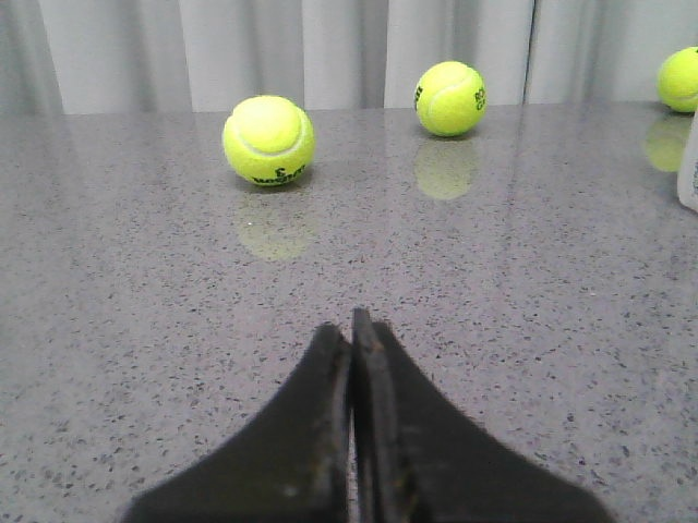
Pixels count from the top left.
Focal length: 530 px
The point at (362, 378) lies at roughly 10.2 cm from the camera.
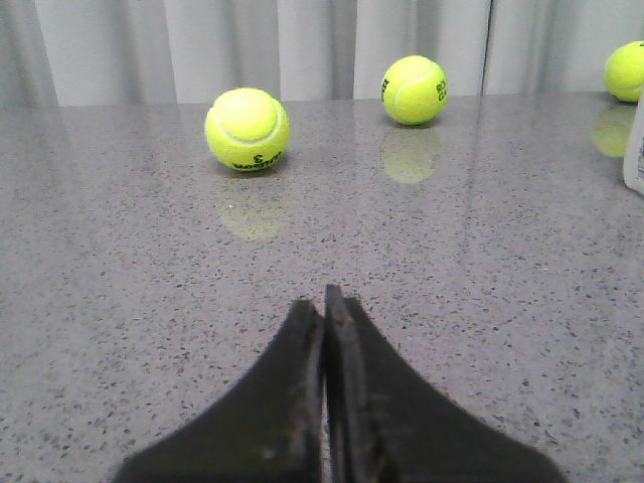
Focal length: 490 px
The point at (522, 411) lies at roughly 18.7 cm from the camera.
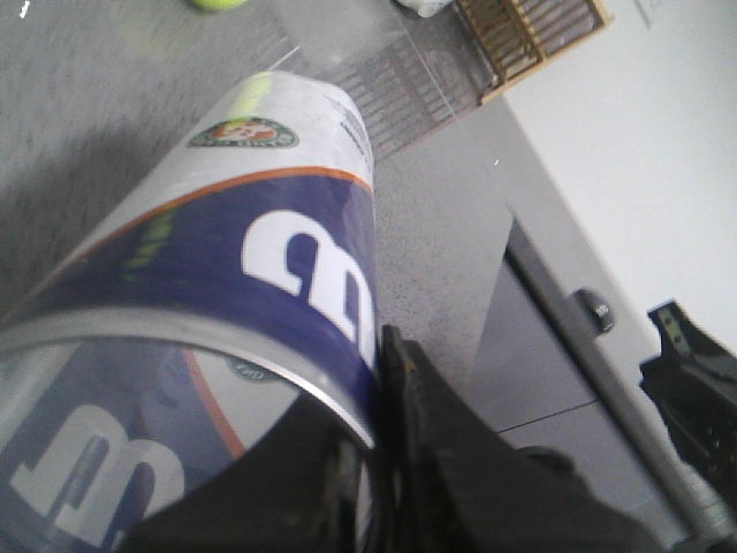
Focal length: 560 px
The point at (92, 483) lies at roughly 12.4 cm from the camera.
